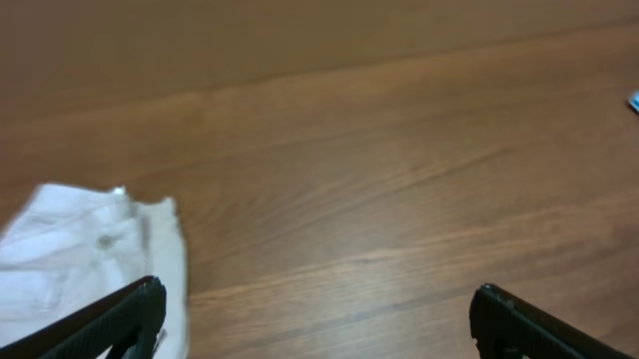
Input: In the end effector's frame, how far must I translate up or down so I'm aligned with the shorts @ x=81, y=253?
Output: 175 mm down
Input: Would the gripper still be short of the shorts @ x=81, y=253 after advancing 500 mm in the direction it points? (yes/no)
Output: no
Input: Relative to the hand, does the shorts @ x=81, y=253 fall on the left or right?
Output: left
